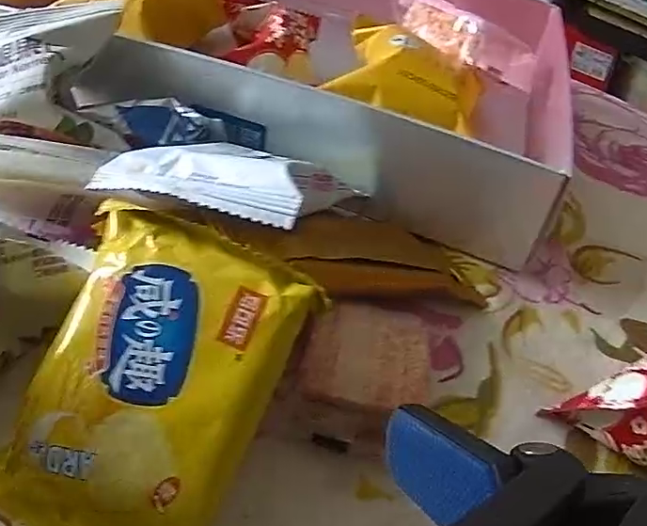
Q1. If I'm looking through this camera, how far away is the red-and-white wrapped sweet at <639, 405> (centimetres)?
A1. around 19.1 cm

Q2. Find the depth of the yellow chip packet at <159, 357>. In centimetres, please.
A2. around 15.5 cm

Q3. I want the depth gap: how far behind pixel <50, 151> is pixel <146, 14> (centimetres)?
A3. around 7.7 cm

Q4. Order pixel <592, 454> and pixel <592, 342> by distance to the camera: which is closest?
A4. pixel <592, 454>

